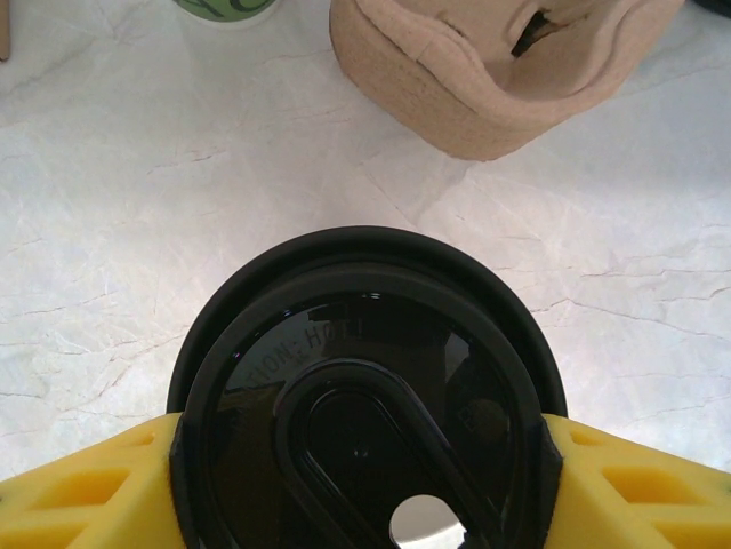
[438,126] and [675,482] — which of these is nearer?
[675,482]

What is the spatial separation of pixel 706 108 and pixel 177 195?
11.73 inches

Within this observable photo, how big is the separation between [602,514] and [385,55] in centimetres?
14.2

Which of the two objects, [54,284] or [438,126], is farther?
[54,284]

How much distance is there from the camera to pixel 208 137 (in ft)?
0.74

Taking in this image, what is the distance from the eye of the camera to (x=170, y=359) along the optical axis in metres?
0.23

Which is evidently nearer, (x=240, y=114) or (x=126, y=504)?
(x=126, y=504)

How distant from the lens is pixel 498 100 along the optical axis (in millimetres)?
142

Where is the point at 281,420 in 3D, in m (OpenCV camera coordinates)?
(-0.014, 0.027, 0.082)

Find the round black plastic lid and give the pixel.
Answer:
(363, 400)

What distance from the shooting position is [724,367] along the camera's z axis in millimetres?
263

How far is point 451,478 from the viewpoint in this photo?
0.08 m

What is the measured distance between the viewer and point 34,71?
0.21 m

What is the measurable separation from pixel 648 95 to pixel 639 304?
0.389ft

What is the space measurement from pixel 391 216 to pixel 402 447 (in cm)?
16.6

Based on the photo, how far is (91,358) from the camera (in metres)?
0.22

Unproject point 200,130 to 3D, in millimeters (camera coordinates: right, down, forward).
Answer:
(-80, -73, 224)

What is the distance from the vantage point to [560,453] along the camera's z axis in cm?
7.5
